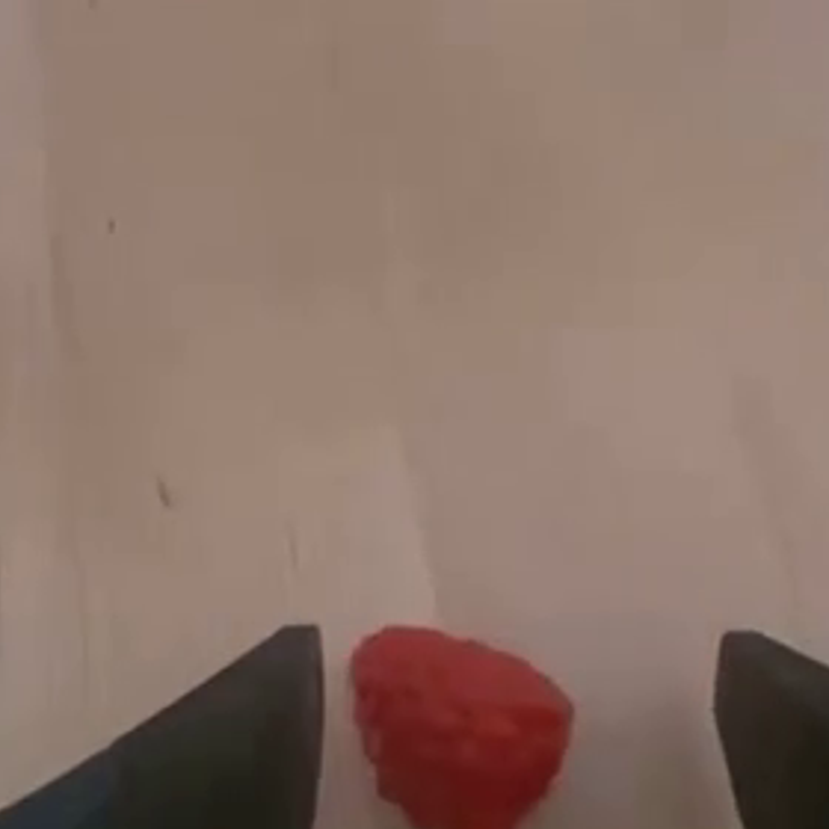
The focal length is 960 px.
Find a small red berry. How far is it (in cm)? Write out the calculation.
Position in the image: (466, 732)
Edge pixels: (349, 684), (548, 783)
Apparent size = sqrt((548 - 349)^2 + (783 - 684)^2) = 222 px
Actual size ≈ 2.6 cm
Distance from the camera = focal length * actual size / apparent size = 960 * 2.6 / 222 = 11.2 cm
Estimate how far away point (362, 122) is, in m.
0.156
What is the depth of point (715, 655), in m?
0.125
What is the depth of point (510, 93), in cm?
15.7
